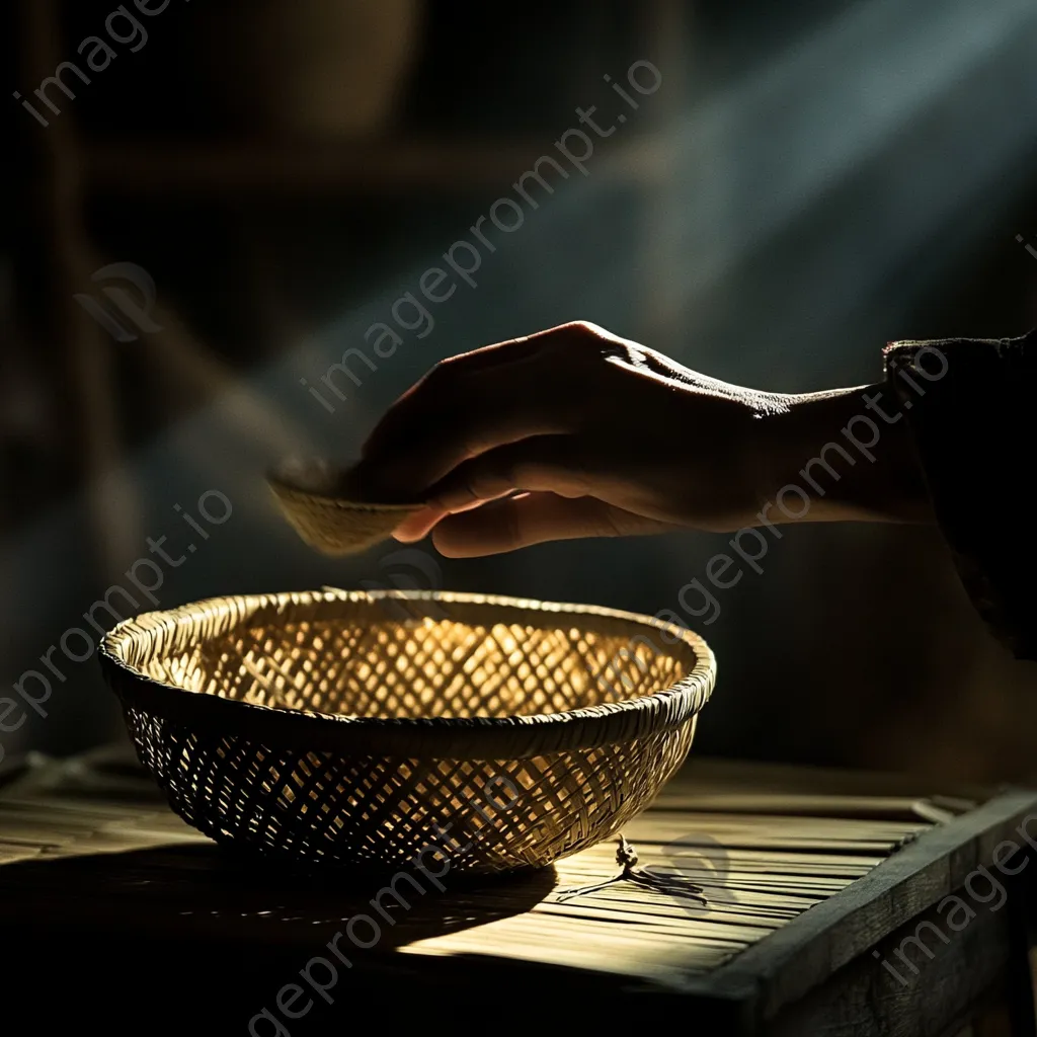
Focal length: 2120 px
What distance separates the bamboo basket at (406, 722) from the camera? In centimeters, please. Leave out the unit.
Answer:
81.1
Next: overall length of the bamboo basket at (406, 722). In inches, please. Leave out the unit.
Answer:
9.1
